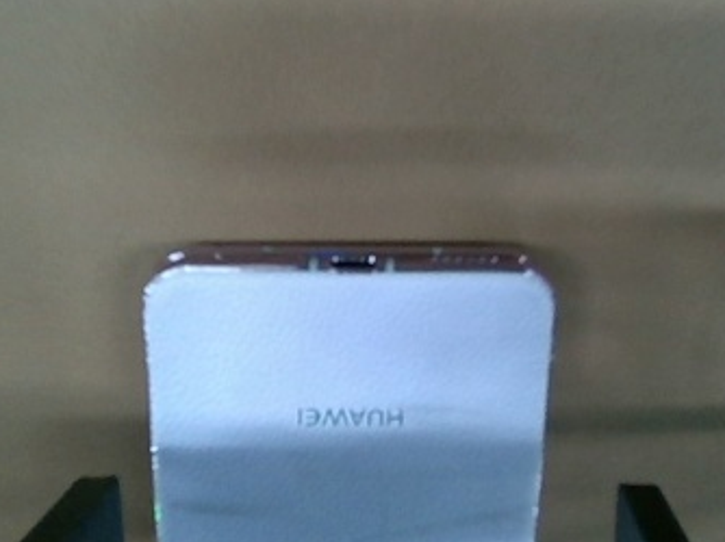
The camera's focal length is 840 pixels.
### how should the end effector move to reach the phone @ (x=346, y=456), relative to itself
Head 6 millimetres to the left, 10 millimetres up and 0 millimetres back.

